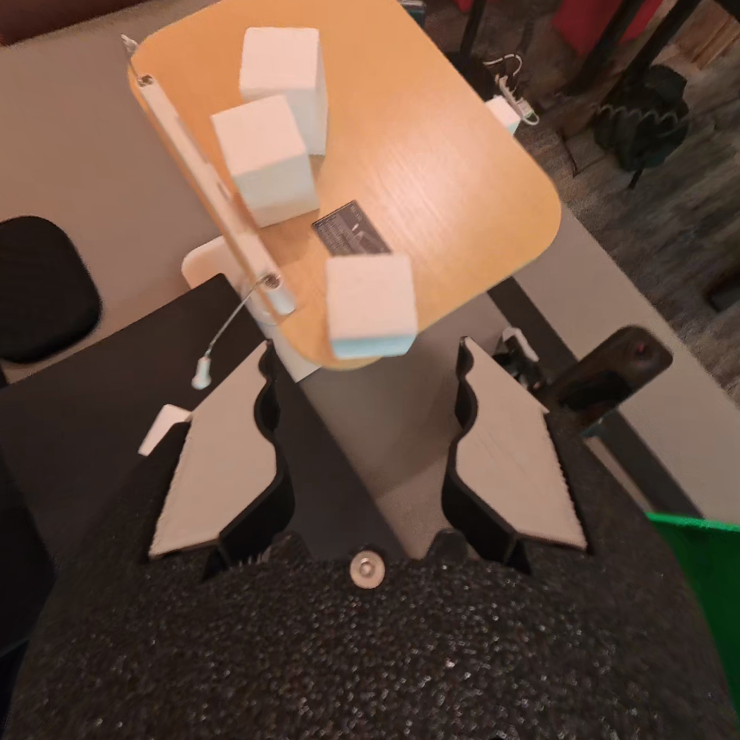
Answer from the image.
The image puts pixel (x=335, y=103) at a depth of 25 cm.
Of pixel (x=63, y=535) and pixel (x=206, y=129), the camera is farther from pixel (x=63, y=535).
The Euclidean distance from pixel (x=5, y=64) to pixel (x=695, y=355) measures 212 cm.
Pixel (x=725, y=141) and pixel (x=5, y=64) differ in depth, and the closer of them is pixel (x=5, y=64).
The estimated depth of pixel (x=695, y=355) from the camera is 130 cm.
